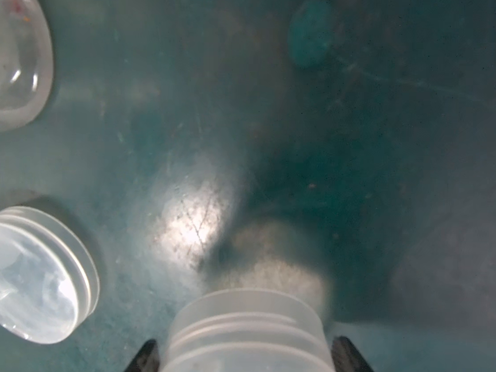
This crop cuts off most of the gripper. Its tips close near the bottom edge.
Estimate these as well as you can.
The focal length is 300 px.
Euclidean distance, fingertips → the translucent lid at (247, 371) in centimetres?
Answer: 2.0 cm
